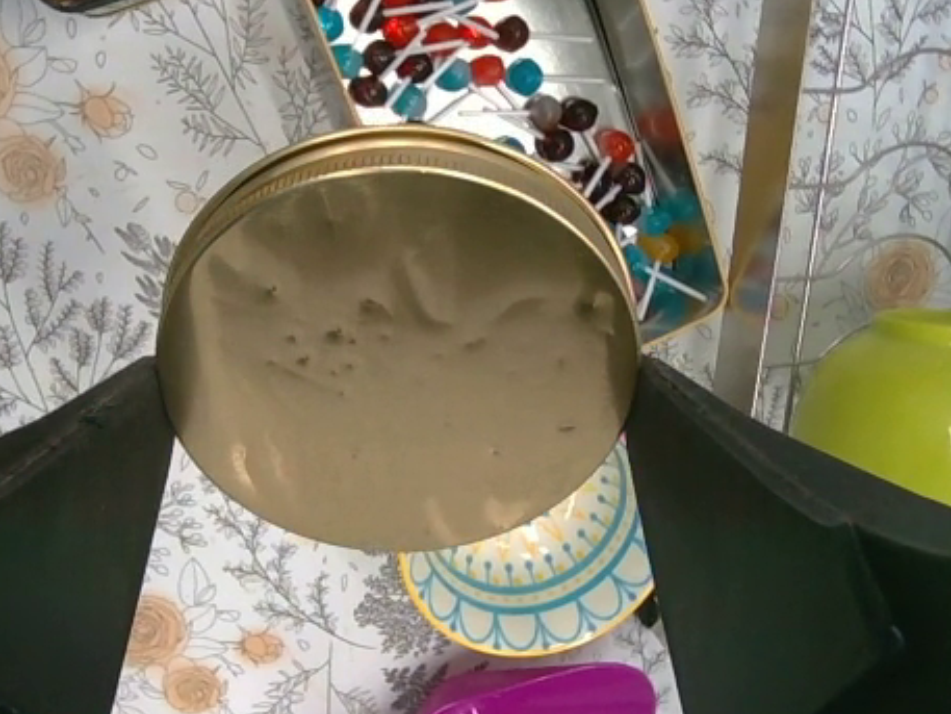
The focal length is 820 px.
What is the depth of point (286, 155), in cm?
12.7
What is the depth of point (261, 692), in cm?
40.4
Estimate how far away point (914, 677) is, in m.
0.065
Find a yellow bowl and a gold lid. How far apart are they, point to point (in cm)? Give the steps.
Yellow bowl: at (943, 402), depth ~ 28.6 cm
Gold lid: at (398, 344), depth ~ 13.3 cm
Gap across the image ~ 19.3 cm
Depth gap = 28.6 - 13.3 = 15.3 cm
Straight-line distance = sqrt(gap across the image**2 + depth gap**2) = sqrt(19.3**2 + 15.3**2) = 24.6 cm
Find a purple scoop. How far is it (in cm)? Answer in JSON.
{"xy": [569, 710], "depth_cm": 39.8}
